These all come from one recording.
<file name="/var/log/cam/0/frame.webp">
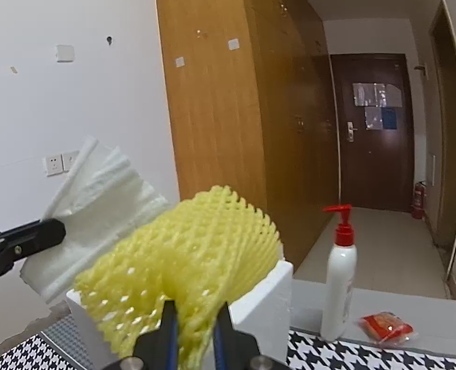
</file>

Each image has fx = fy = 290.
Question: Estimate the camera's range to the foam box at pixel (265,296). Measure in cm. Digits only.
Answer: 23.6

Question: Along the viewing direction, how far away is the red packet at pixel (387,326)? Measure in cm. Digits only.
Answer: 34.6

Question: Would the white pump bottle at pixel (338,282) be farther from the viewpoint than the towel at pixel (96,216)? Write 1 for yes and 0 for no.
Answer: 1

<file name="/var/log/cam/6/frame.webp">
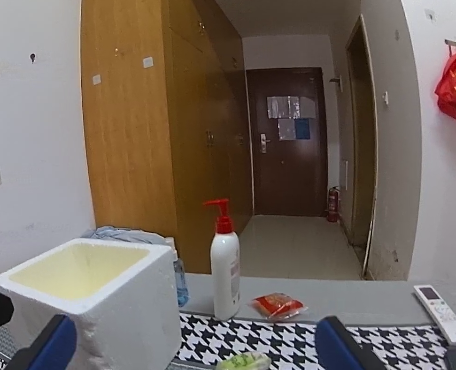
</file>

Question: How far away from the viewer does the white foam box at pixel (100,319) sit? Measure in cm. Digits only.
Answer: 21.6

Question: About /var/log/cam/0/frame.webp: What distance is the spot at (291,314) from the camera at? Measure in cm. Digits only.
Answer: 44.7

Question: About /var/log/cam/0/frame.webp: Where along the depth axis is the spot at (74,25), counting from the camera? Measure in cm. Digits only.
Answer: 111.9

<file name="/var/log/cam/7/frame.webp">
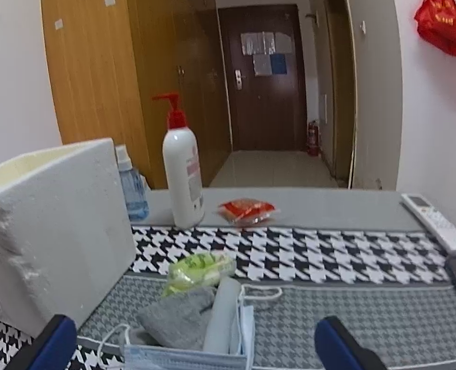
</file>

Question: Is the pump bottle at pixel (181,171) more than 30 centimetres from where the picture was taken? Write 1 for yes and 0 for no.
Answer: 1

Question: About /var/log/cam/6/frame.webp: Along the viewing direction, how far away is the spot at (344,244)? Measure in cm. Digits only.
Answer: 279.5

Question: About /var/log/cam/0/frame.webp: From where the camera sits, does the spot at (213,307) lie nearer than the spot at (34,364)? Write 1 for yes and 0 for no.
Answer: 1

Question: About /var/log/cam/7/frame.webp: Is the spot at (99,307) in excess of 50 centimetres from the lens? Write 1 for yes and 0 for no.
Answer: 0

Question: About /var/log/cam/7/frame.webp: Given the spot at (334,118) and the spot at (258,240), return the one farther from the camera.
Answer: spot at (334,118)

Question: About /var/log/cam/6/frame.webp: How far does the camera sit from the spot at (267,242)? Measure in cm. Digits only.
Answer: 298.5

